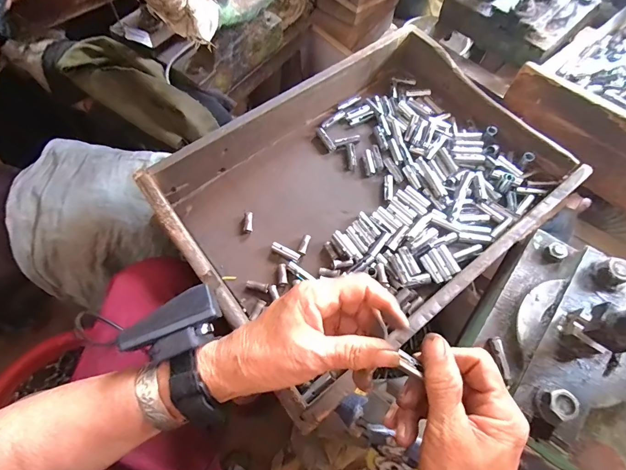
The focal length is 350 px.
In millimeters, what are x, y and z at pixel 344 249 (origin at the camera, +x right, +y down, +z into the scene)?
(38, 17, 416)

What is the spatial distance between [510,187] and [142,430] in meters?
0.467

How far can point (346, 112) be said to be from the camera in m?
0.514

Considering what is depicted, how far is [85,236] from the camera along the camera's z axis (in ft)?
1.470

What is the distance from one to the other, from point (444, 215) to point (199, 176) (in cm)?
31.9

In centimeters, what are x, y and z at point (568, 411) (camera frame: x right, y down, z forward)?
(22.2, 15.4, 30.1)

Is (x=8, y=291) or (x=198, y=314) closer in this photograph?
(x=198, y=314)

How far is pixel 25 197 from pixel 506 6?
32.58 inches

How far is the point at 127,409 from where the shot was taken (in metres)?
0.246

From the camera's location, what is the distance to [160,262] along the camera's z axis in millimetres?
405

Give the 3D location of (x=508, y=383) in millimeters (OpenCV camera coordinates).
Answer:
(191, 145, 339)

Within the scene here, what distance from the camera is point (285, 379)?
0.237m

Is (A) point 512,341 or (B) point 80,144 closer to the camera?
(A) point 512,341

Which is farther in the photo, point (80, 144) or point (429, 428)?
point (80, 144)

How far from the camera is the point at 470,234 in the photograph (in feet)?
1.400

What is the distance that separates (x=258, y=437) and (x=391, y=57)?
752mm

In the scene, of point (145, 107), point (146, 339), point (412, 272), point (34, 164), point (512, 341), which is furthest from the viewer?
point (145, 107)

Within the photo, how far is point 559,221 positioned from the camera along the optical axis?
0.448 metres

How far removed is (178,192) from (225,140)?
89 millimetres

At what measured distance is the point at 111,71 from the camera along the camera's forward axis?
567mm

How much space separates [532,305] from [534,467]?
0.525 ft

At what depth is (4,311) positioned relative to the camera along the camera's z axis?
0.760 m

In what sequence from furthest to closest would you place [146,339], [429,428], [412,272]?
[412,272]
[146,339]
[429,428]
